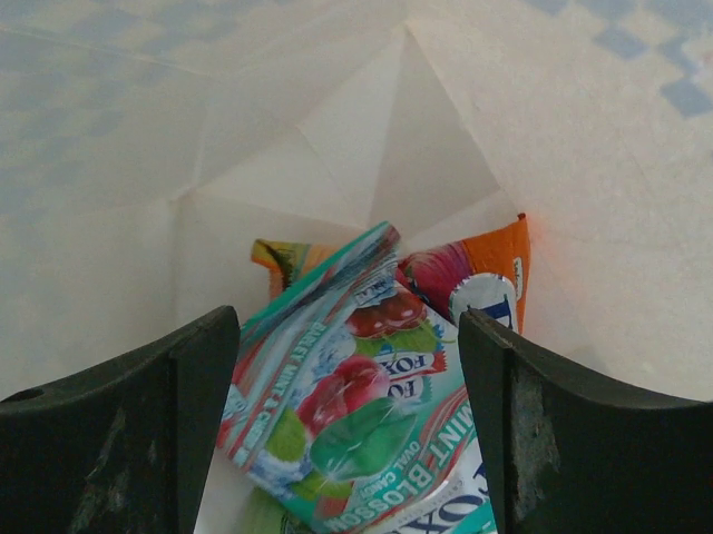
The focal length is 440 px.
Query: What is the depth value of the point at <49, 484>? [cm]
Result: 6.0cm
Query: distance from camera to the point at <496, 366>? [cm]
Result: 10.5cm
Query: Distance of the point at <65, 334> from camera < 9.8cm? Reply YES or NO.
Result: NO
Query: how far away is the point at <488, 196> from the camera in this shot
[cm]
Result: 23.2cm
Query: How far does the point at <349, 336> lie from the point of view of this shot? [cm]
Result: 17.6cm
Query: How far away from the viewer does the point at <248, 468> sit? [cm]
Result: 19.6cm
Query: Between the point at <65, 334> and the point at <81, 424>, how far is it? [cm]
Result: 15.7cm
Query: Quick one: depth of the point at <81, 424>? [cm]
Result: 6.6cm
